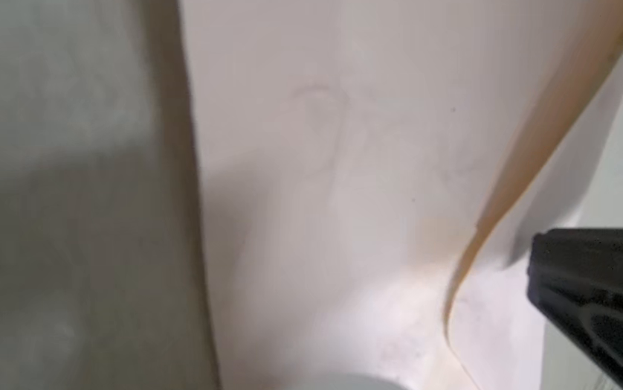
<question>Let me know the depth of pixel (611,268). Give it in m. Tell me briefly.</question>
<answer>Pixel (611,268) appears at a camera distance of 0.088 m.</answer>
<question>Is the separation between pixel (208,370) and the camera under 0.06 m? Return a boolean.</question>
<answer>False</answer>
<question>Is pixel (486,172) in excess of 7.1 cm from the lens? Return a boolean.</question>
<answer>True</answer>
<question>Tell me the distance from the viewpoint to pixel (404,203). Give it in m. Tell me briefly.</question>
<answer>The distance from the camera to pixel (404,203) is 0.087 m.</answer>
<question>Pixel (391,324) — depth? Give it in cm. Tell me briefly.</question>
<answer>Pixel (391,324) sits 9.9 cm from the camera.</answer>
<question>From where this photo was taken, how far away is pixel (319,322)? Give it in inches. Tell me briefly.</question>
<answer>The z-distance from the camera to pixel (319,322) is 3.4 in.</answer>
